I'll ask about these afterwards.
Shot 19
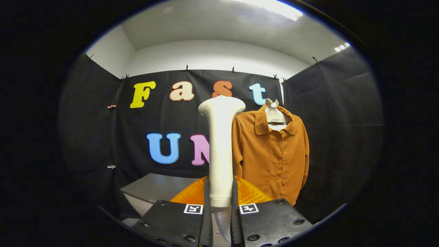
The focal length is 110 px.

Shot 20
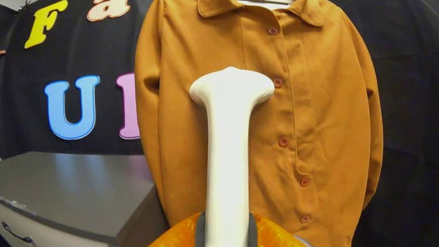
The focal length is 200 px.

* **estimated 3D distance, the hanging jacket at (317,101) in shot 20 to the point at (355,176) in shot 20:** 183 mm
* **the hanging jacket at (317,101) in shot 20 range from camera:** 306 mm
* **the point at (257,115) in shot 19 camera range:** 506 mm
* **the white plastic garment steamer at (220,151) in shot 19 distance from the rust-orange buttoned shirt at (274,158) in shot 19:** 433 mm
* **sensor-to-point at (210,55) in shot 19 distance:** 1255 mm
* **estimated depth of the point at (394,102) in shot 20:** 551 mm
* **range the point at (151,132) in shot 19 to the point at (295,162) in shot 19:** 1136 mm
